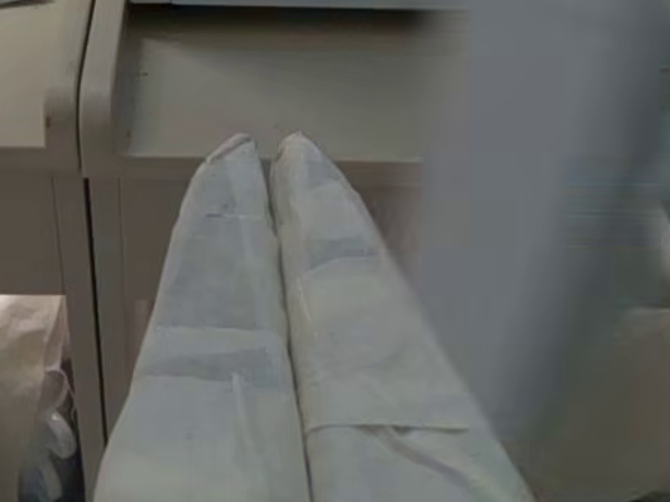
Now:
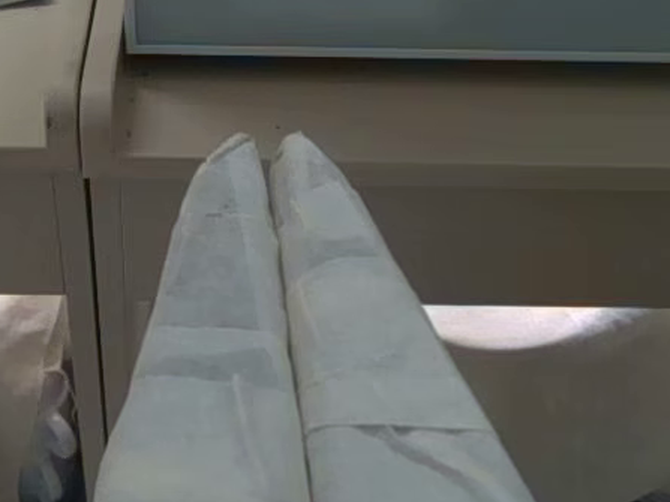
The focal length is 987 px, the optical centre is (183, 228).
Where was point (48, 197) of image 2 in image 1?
[47, 196]
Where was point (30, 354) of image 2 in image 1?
[29, 353]
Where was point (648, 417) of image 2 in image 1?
[649, 416]
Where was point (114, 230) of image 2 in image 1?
[114, 229]
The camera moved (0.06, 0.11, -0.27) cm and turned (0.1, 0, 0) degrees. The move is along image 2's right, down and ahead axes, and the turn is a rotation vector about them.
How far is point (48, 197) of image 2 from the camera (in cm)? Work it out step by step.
Same point in image 1: (47, 196)
Lens distortion: small
Corrected for the turn = (47, 196) rotated by (-0.1, 0, 0) degrees = (47, 198)
Parallax in x = 47 - 48 = -1 px, too small to triangulate
Estimated depth ≈ 47.5 cm
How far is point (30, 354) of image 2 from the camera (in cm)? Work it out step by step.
Same point in image 1: (29, 353)
Lens distortion: small
Corrected for the turn = (29, 353) rotated by (-0.1, 0, 0) degrees = (29, 355)
Parallax in x = 29 - 30 = -1 px, too small to triangulate
Estimated depth ≈ 76.0 cm
